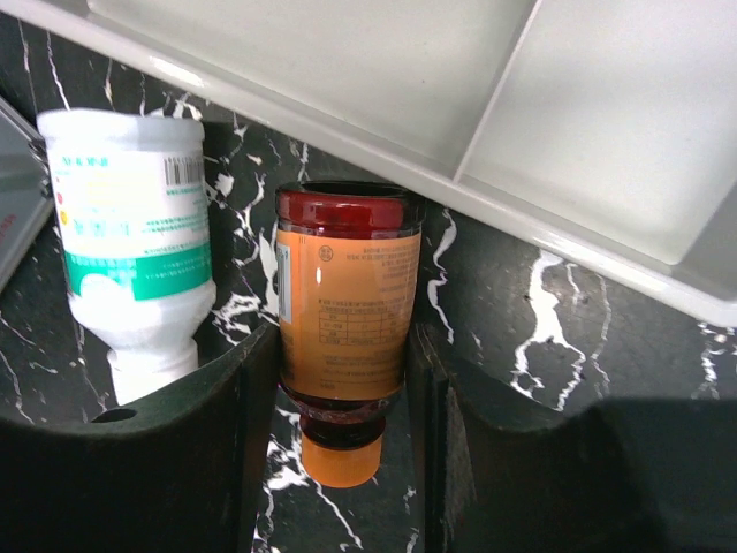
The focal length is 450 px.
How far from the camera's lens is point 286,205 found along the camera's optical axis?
12.2 centimetres

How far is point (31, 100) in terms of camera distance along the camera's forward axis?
16.9 centimetres

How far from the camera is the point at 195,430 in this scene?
68mm

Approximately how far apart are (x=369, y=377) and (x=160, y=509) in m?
0.078

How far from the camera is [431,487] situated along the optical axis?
107 mm

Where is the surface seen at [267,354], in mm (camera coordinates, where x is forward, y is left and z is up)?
(122, 27, -20)

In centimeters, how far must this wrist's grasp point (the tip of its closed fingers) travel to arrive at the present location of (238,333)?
5.7

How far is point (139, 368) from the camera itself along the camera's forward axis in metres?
0.156

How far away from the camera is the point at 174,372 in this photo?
160mm

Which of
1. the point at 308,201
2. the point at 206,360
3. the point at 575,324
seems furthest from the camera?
the point at 206,360

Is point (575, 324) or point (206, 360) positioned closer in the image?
point (575, 324)

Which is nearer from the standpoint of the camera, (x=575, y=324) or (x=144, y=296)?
(x=144, y=296)

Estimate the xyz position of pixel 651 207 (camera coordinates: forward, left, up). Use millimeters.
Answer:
(142, -89, 23)

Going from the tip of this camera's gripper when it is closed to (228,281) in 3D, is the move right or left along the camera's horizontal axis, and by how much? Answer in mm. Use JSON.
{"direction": "left", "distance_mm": 47}

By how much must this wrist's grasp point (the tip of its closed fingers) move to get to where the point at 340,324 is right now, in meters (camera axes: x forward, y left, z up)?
(-0.023, 0.000, 0.005)

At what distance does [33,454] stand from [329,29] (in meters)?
0.141

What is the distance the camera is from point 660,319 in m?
0.154

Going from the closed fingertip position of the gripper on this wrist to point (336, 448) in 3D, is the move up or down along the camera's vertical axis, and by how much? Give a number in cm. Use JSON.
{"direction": "down", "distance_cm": 3.7}

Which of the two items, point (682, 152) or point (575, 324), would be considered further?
point (575, 324)

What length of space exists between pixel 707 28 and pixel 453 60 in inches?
2.76

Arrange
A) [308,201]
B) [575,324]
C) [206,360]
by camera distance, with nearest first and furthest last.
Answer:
[308,201]
[575,324]
[206,360]

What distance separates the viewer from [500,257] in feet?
0.514

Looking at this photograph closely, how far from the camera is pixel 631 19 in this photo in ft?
0.420

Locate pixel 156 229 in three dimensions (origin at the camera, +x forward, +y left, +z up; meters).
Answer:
(0.136, 0.064, 0.015)

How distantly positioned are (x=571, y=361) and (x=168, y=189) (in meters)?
0.148

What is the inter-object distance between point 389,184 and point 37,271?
159 millimetres

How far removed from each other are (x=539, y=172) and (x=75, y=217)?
0.142 m
